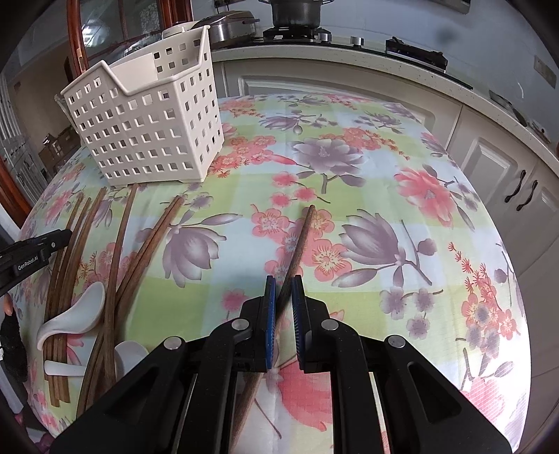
- Is point 234,167 in excess of 4 inches from the lens?
1. No
2. Yes
- 2
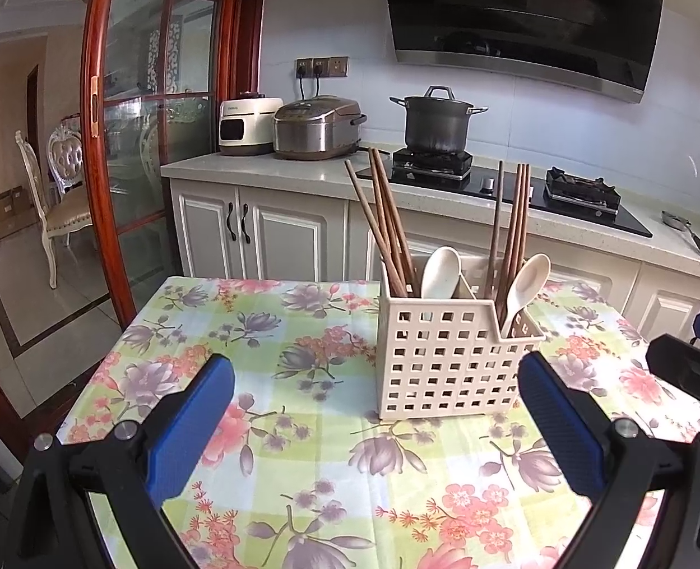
- Is point 607,171 in excess of 24 inches from the lens?
1. No
2. Yes
- 2
